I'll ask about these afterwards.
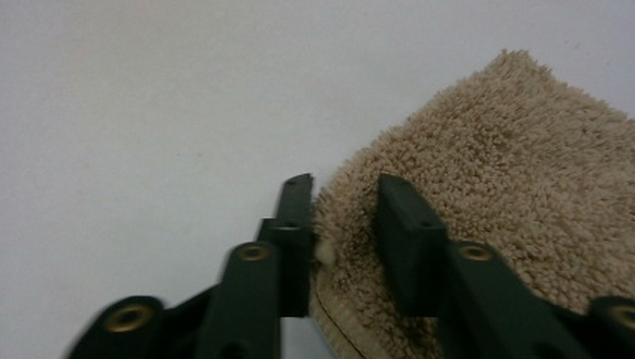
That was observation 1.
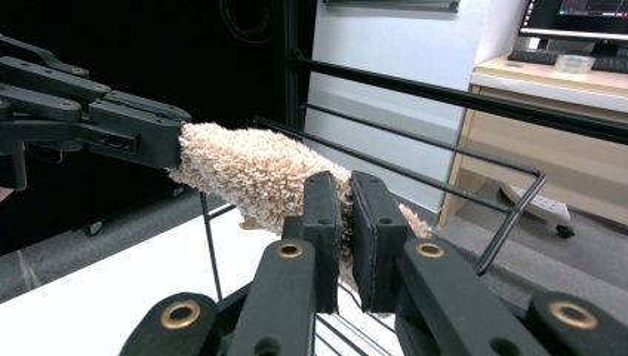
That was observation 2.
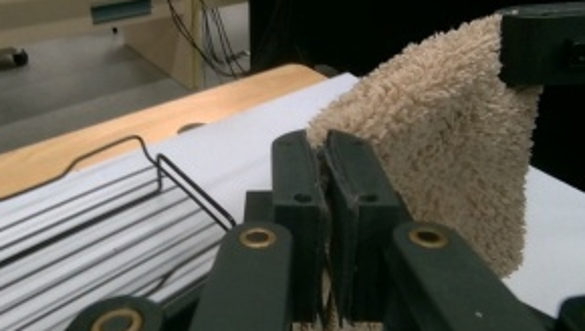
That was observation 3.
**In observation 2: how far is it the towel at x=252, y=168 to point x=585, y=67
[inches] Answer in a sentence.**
I'd say 52.3 inches.

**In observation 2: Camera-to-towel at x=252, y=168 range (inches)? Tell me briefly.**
About 5.2 inches.

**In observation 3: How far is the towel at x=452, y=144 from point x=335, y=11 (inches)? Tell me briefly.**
roughly 57.9 inches

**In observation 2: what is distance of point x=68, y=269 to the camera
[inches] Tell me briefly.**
About 50.3 inches.

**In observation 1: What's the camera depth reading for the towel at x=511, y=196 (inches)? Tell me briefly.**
3.8 inches, roughly.

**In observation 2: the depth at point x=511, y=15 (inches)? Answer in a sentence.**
The depth is 48.8 inches.

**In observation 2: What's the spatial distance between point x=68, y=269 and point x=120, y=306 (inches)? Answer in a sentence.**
I get 45.5 inches.

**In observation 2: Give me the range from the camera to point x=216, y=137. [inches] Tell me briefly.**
Looks like 6.0 inches.

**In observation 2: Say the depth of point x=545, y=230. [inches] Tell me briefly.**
58.6 inches.

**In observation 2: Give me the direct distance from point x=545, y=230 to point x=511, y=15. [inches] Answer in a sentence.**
It comes to 37.9 inches.

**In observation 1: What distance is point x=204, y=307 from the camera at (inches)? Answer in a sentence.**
Its depth is about 2.4 inches.

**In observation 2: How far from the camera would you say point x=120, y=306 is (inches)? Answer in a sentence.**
The camera is 16.0 inches from point x=120, y=306.

